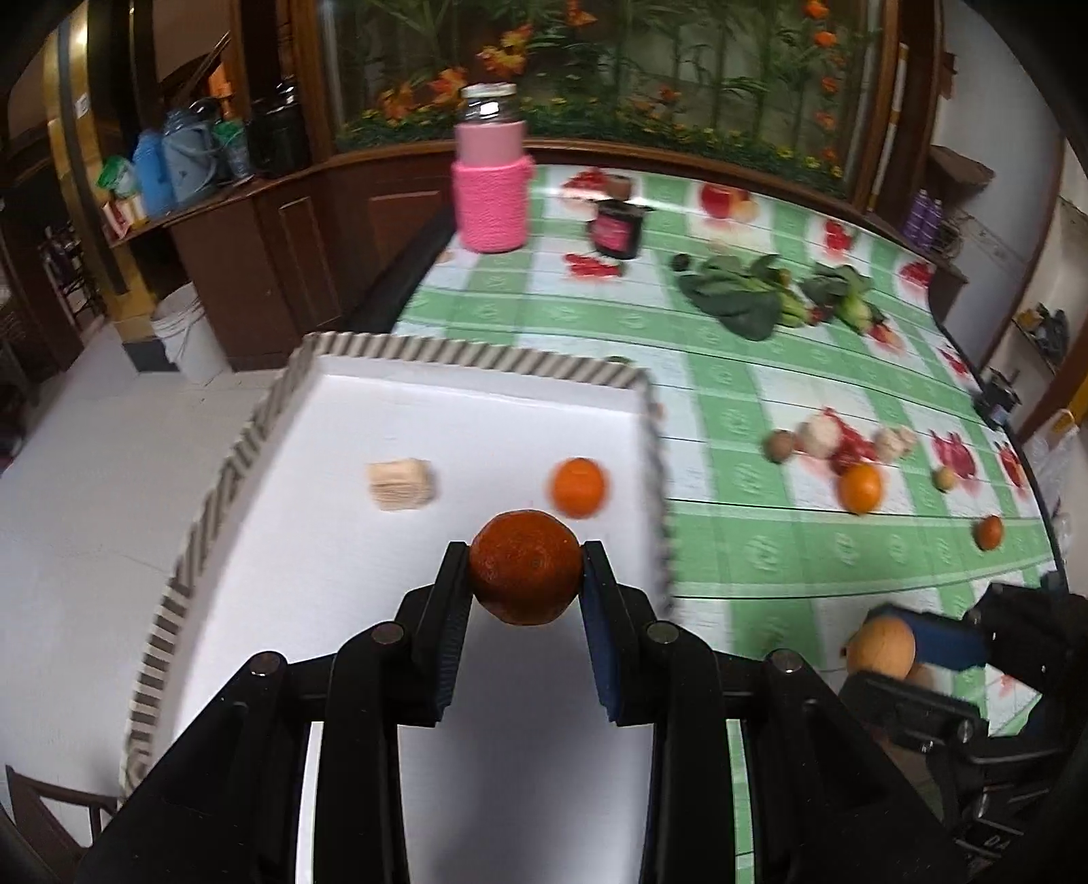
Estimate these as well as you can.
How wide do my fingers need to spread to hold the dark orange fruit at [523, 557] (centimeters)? 3 cm
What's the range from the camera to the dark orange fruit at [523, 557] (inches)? 4 in
